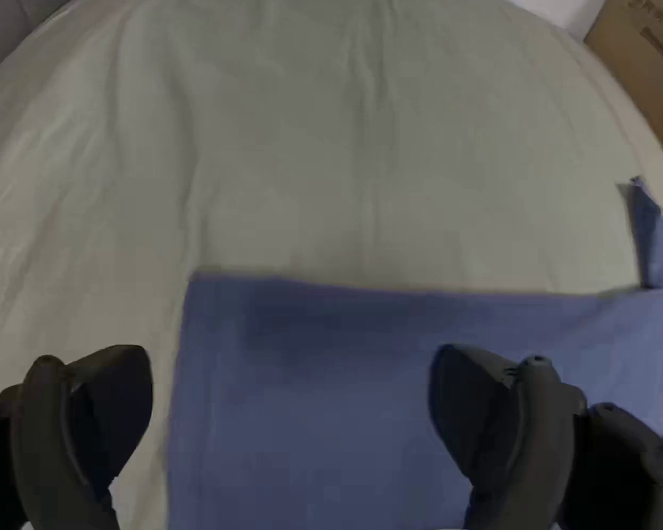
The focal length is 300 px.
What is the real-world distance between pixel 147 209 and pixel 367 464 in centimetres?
20.2

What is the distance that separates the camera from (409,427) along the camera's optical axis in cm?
15.6

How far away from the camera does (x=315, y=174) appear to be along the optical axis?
20.0cm

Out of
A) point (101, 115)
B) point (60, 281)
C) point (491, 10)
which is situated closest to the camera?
point (60, 281)

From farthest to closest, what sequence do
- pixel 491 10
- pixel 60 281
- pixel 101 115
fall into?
pixel 491 10
pixel 101 115
pixel 60 281

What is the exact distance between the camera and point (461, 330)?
18.0cm

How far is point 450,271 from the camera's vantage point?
19.3 cm

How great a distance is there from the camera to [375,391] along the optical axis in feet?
0.524

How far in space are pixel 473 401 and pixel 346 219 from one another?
0.138 meters

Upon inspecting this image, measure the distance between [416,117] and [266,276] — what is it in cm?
18.9

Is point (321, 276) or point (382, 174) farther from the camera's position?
point (382, 174)

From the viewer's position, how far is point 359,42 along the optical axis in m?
0.272

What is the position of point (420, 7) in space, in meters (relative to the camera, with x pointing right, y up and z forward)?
(0.161, 0.398, 0.352)

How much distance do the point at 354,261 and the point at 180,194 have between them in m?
0.120

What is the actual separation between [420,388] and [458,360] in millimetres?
84

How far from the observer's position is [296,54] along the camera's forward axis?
247 mm

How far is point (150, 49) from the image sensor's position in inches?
8.74

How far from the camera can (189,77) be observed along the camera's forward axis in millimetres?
214

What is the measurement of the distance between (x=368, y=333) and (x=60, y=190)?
23.8 centimetres

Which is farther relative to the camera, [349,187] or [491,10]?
[491,10]

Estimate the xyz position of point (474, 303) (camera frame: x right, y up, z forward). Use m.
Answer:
(0.094, -0.028, 0.188)

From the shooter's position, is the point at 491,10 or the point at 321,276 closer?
the point at 321,276

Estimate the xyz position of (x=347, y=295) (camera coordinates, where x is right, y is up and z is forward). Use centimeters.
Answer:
(0.9, -1.7, 17.5)
